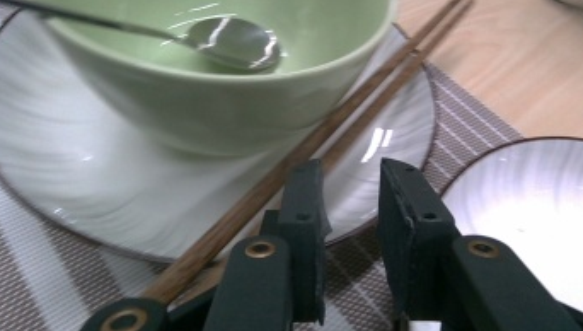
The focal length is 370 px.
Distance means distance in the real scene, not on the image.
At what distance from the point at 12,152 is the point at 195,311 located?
0.104m

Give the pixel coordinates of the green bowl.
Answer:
(208,55)

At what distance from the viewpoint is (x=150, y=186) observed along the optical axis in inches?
6.15

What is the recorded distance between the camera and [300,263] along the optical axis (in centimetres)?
7.4

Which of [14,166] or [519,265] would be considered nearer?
[519,265]

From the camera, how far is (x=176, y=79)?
9.3cm

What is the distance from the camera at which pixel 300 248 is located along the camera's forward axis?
73mm

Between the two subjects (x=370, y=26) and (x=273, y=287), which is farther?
(x=370, y=26)

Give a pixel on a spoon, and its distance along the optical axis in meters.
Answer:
(232,38), 0.180 meters

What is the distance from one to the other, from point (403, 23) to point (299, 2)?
0.107 m

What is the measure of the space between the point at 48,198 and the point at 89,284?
33 millimetres

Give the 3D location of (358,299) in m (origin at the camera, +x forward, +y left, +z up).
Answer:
(0.140, -0.026, -0.051)

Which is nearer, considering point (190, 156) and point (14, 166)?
point (14, 166)

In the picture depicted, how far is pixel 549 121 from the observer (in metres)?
0.215

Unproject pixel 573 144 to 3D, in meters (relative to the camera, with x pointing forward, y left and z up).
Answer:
(0.147, -0.119, 0.009)

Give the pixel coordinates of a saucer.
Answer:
(74, 188)

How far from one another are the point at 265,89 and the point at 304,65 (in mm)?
91

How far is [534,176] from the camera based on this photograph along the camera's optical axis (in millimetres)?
149

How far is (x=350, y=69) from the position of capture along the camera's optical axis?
0.362ft

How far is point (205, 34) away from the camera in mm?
177
